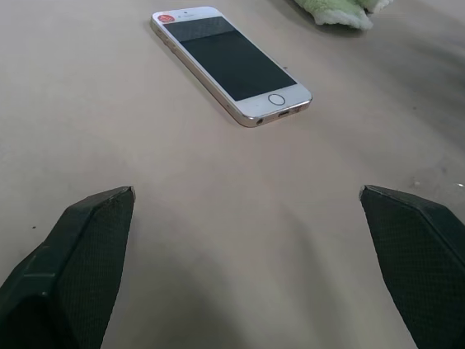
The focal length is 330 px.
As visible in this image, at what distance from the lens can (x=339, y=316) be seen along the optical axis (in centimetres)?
11.4

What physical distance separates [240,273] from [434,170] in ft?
0.429

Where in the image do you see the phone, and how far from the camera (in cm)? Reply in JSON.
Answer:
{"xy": [230, 63], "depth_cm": 20.1}

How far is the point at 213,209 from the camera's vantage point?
13.2 cm

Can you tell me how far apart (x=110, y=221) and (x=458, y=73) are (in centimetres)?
29.5

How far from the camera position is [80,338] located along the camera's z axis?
6.2 centimetres

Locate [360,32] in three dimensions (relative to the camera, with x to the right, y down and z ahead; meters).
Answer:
(0.106, -0.119, 0.278)

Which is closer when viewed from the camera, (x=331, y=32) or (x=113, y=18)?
(x=113, y=18)

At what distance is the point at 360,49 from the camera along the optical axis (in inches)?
10.13

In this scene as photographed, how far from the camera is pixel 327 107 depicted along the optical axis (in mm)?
200

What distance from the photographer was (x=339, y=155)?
172 millimetres

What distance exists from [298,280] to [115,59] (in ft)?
0.504

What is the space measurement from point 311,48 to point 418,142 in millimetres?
102

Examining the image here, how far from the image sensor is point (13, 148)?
0.130m

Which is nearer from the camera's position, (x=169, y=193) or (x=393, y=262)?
(x=393, y=262)

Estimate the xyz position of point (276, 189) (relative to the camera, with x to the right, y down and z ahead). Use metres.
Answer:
(0.020, 0.007, 0.146)

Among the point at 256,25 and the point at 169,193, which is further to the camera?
the point at 256,25

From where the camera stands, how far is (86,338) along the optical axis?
6.4cm
